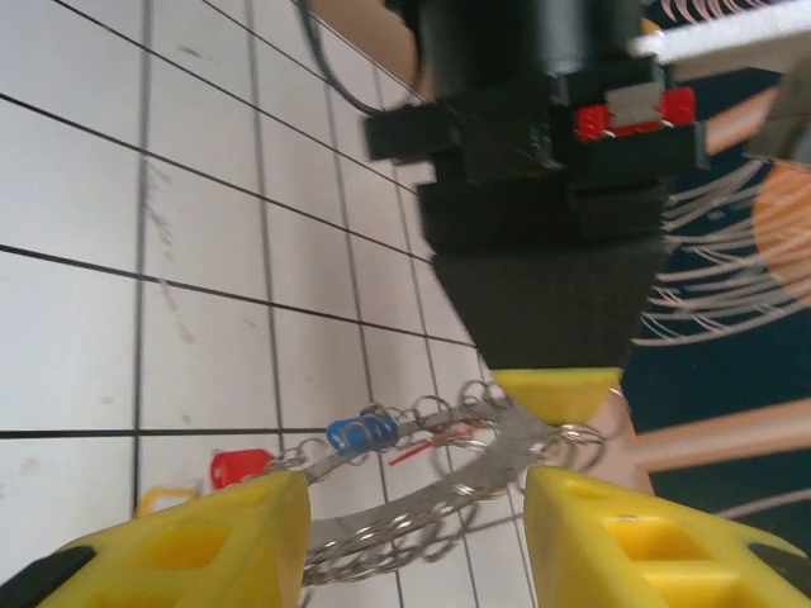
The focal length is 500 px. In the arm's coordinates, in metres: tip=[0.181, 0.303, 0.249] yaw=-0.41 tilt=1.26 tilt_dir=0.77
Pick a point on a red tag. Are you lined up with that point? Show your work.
Red tag: at (232, 468)
Going straight down, the gripper lands at: (9, 594)
Gap right in the picture ~ 0.093 m
Gap up in the picture ~ 0.077 m
Picture right, in the arm's axes = (cos(yaw), sin(yaw)) = (cos(-0.41), sin(-0.41)) = (0.917, -0.399)
Picture up, in the arm's axes = (-sin(yaw), cos(yaw)) = (0.399, 0.917)
Move = gap right * picture right + gap up * picture up = 0.093 * (0.917, -0.399) + 0.077 * (0.399, 0.917) = (0.116, 0.034) m
Target = tip + move = (0.181, 0.303) + (0.116, 0.034) = (0.297, 0.337) m
Distance to move = sqrt(0.116**2 + 0.034**2) = 0.121 m
Lined up (within 0.02 m)? 0.121 >= 0.02, so no
